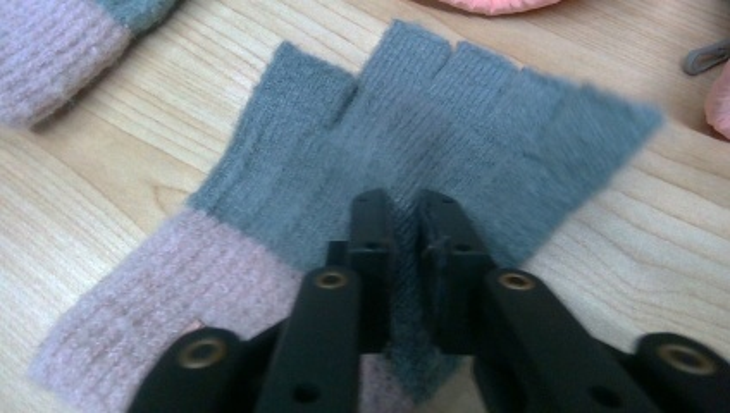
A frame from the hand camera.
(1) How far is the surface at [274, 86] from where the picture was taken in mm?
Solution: 119
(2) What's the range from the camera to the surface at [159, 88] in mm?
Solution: 138
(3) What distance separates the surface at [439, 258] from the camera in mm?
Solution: 76
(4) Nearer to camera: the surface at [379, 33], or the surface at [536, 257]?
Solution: surface at [536, 257]
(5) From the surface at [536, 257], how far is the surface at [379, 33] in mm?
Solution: 100
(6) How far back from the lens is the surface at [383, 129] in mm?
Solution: 112
